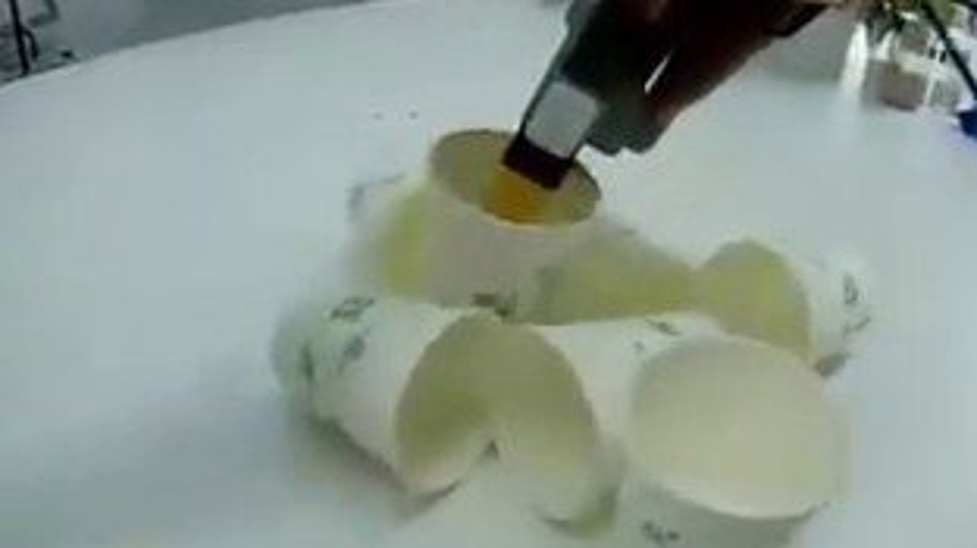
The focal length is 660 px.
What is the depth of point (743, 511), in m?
0.162
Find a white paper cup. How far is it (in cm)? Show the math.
Location: (483, 261)
Endpoints: (425, 208), (584, 241)
Size in the image = √((584 − 425)² + (241 − 208)²) = 162 px
Physical size ≈ 6.5 cm
Depth = focal length × physical size / size in the image = 660 × 6.5 / 162 = 26.5 cm
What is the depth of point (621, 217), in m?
0.450
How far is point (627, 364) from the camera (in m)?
0.236
